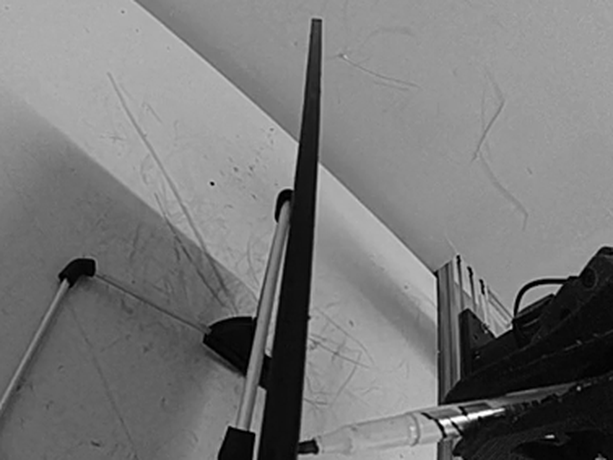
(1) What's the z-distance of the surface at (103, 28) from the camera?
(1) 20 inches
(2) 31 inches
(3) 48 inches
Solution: 1
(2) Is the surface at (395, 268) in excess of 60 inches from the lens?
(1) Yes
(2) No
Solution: 2
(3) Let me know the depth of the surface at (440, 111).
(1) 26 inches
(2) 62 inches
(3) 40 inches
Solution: 1
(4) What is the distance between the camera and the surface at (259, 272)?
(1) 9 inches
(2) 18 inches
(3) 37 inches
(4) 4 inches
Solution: 2
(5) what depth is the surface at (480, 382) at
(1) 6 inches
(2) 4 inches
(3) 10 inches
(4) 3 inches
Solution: 1
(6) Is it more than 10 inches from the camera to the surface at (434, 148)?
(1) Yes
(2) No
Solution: 1
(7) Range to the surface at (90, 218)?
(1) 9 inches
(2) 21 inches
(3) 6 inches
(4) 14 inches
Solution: 4
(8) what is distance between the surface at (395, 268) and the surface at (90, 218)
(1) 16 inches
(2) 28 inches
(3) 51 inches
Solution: 1
